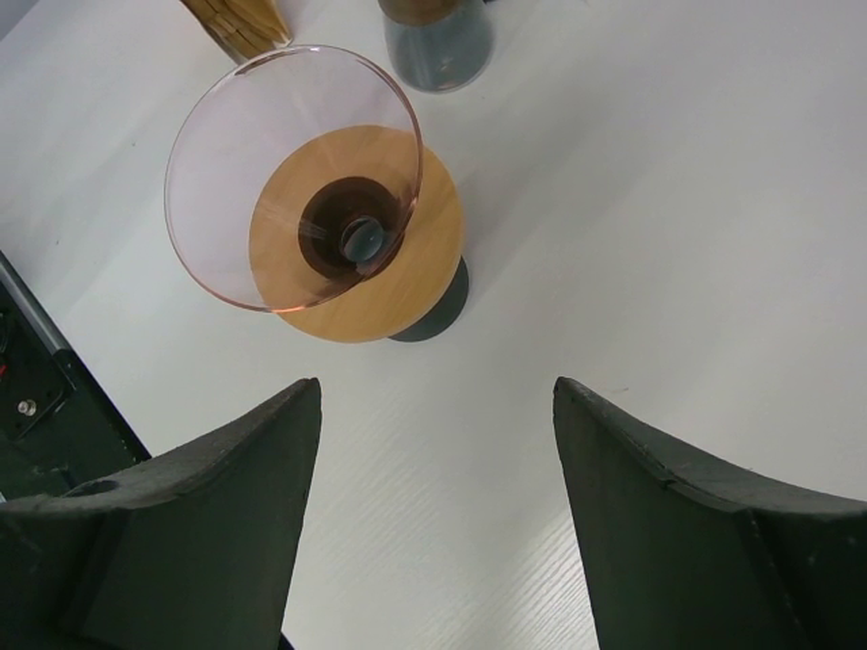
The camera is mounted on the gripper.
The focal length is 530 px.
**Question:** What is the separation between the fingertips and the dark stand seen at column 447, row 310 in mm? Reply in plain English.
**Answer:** Straight-line range from the fingertips to the dark stand seen at column 447, row 310: 250 millimeters.

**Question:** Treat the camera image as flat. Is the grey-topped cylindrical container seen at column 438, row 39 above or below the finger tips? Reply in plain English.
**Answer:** The grey-topped cylindrical container seen at column 438, row 39 appears above the finger tips in the camera image.

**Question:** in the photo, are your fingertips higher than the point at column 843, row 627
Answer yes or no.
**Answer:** Yes.

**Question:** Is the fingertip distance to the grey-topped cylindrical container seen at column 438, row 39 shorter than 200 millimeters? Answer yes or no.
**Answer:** no

